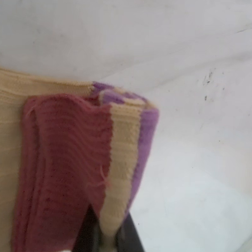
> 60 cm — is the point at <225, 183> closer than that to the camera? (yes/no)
Yes
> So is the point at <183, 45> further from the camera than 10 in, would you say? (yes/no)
No
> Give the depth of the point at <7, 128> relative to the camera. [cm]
9.3
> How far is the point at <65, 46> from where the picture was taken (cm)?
10.5
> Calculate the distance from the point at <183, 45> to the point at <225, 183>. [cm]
15.0
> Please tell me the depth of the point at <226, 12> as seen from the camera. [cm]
17.7
